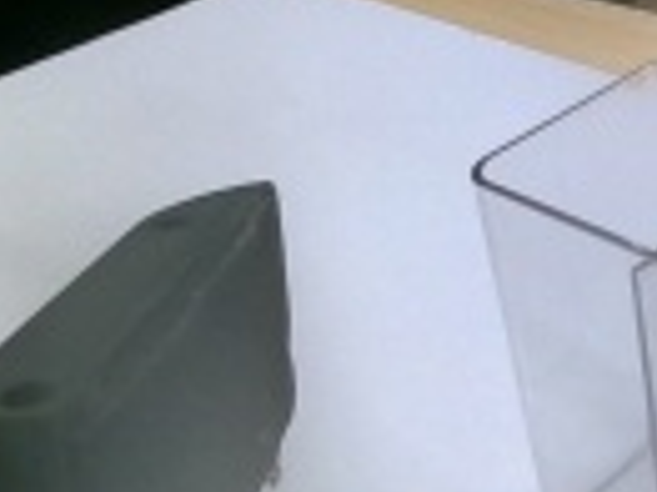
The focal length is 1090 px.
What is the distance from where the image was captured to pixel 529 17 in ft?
1.876

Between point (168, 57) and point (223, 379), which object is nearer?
point (223, 379)

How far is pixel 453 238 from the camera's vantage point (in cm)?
37.5

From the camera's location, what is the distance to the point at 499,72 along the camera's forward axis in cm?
47.6

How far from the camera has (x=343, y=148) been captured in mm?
449

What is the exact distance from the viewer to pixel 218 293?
0.086 m

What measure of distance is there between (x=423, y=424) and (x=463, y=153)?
0.150 meters

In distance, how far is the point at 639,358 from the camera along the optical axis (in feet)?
0.613

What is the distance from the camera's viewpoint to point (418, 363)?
12.83 inches

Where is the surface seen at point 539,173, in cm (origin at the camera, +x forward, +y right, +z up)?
(21.4, 4.2, 1.4)

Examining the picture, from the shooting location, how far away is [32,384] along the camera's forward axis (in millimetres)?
72

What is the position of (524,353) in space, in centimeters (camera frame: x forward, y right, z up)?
(22.2, 4.0, -2.2)

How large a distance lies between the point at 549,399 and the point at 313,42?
14.07 inches

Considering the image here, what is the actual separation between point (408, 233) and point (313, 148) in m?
0.084

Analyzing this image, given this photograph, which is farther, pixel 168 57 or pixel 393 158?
pixel 168 57

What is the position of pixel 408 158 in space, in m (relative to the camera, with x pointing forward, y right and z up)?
(0.429, 0.032, 0.034)

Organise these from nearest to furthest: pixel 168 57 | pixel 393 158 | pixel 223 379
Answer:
pixel 223 379 → pixel 393 158 → pixel 168 57

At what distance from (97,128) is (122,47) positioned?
9.3cm

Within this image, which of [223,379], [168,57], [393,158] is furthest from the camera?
[168,57]

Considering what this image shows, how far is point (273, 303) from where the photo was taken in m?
0.096

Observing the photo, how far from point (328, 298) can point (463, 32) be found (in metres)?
0.204

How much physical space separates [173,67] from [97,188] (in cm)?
11.3
